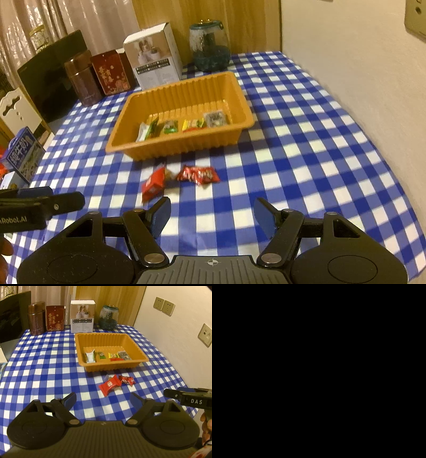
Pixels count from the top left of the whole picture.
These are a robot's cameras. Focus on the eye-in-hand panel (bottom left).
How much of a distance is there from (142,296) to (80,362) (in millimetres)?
727

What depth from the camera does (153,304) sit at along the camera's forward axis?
1.698ft

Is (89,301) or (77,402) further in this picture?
(89,301)

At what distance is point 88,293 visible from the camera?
19.18 inches

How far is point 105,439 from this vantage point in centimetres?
4.5

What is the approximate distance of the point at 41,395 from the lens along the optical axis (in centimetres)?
25.4

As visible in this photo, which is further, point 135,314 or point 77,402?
point 135,314

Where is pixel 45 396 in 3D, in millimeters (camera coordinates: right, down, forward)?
(-175, 83, 256)

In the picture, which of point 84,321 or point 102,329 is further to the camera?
point 102,329

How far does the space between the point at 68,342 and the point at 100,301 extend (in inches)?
14.28

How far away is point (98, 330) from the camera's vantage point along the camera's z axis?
1.986ft

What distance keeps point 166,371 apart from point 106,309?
491 mm

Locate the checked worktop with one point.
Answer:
[39, 368]

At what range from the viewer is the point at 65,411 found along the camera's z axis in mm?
72

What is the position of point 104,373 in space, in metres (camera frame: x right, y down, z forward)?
(0.003, 0.015, 0.365)

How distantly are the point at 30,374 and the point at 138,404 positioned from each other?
1.184 feet

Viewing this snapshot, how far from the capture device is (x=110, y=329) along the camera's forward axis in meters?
0.611

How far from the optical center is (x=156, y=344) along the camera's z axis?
59.4 centimetres
